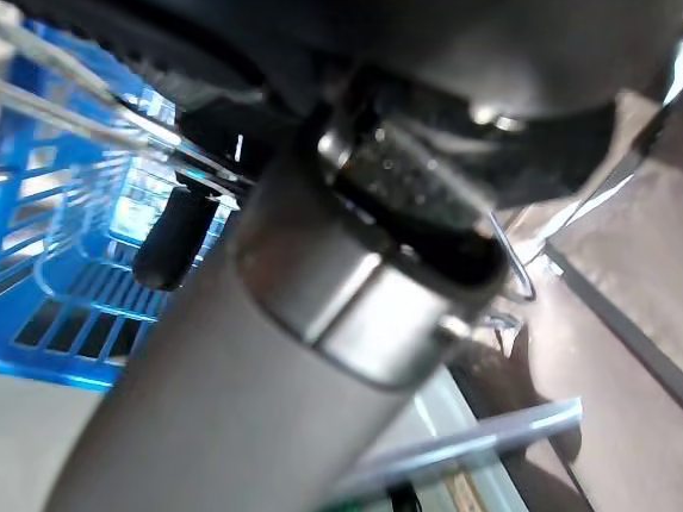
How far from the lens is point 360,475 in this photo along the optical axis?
0.475m

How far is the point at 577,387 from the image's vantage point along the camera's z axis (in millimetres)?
931

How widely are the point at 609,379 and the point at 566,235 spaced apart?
37.9 centimetres

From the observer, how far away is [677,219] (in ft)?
2.568

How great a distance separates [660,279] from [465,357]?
0.584 meters

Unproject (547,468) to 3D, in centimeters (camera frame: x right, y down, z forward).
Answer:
(58.6, 60.5, 97.4)

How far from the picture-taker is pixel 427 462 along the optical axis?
0.524 m

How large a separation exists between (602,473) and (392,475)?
723 millimetres

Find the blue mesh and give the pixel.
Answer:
[28,257]

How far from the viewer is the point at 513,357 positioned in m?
1.068

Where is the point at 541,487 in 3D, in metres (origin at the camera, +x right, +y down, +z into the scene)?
(0.575, 0.666, 0.979)

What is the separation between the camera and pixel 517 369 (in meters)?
1.056

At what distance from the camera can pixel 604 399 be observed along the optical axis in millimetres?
879

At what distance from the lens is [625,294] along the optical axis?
2.669ft

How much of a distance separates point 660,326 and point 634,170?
1.231 feet
